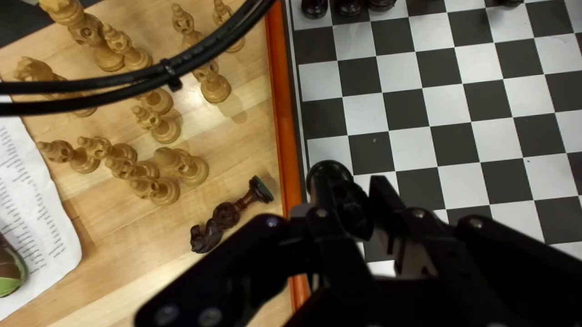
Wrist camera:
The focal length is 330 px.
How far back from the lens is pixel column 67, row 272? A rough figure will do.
About 33 cm.
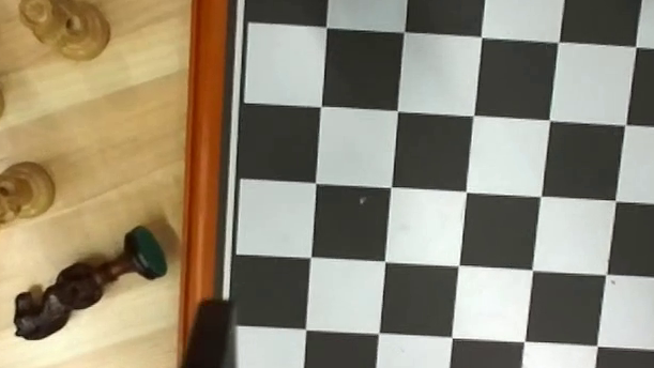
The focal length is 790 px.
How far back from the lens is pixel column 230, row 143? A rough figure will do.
About 41 cm.
